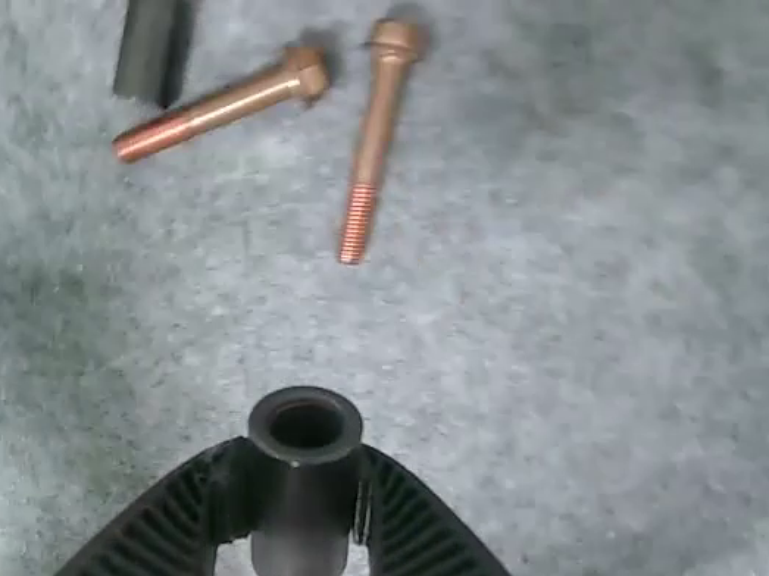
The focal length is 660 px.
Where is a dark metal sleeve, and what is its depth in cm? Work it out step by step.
Position in the image: (305, 429)
Endpoints: (252, 489), (357, 492)
Span in the image = sqrt((357 - 252)^2 + (492 - 489)^2) = 105 px
Physical span ≈ 1.9 cm
Depth = focal length * physical span / span in the image = 660 * 1.9 / 105 = 11.9 cm
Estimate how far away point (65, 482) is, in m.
0.269
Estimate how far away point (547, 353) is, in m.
0.235
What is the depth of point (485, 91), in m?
0.211
